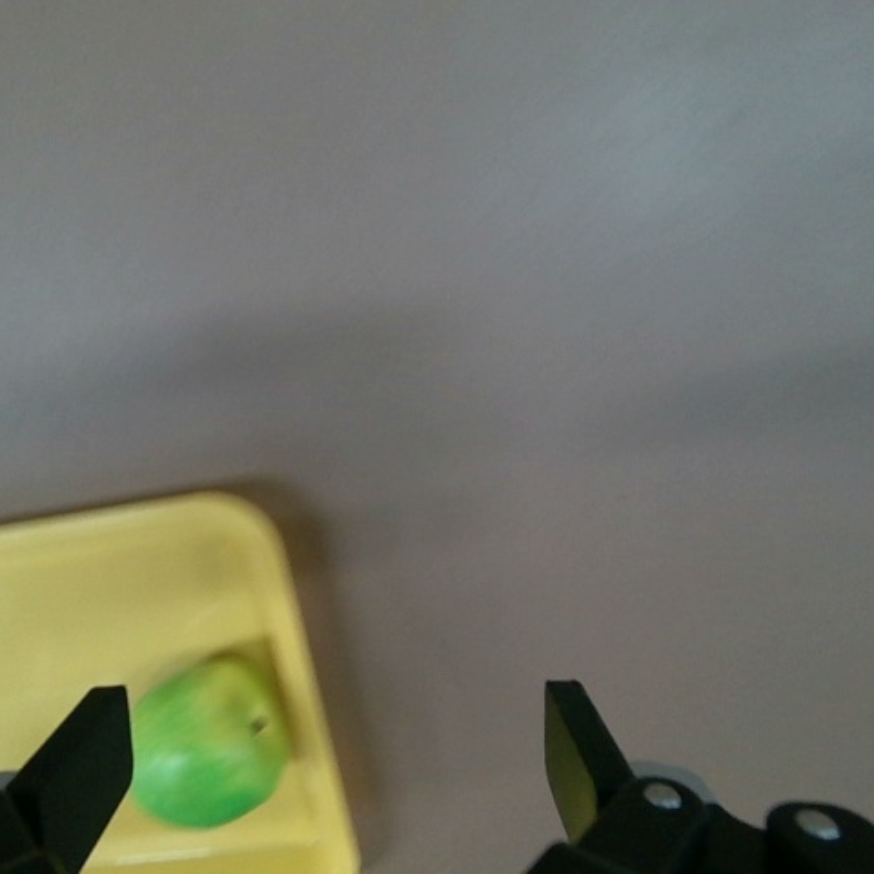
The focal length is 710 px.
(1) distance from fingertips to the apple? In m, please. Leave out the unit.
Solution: 0.209
